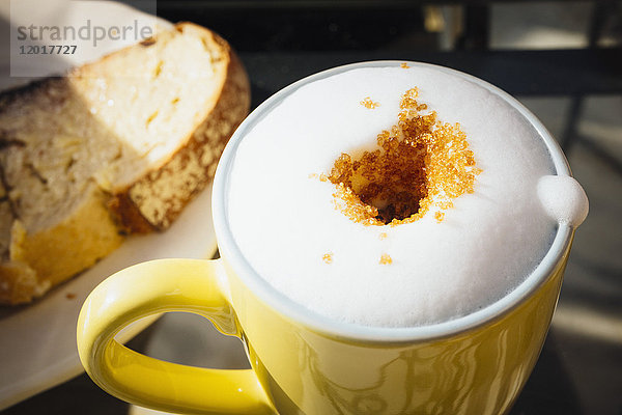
What's the length of the vector from the point at x=417, y=83 to the rim of mug located at x=356, y=328? Tell me briefly.
=> The distance is about 2.9 inches.
Say how far the point at x=372, y=343 is from the point at x=396, y=127. Tell me briefly.
=> Estimated: 2.4 inches.
depth of the rim of mug
Tell me briefly.
=> The rim of mug sits about 8.0 inches away.
How far does the point at x=372, y=343 lie from the point of view of this shot? Tell me briefly.
=> About 7.9 inches from the camera.
Where along the depth axis is the point at x=290, y=144, counting from the camera? Tell me briefly.
=> 9.0 inches.
What distance is the point at x=417, y=83 from the camera at? Tell me briefly.
=> 9.5 inches or so.
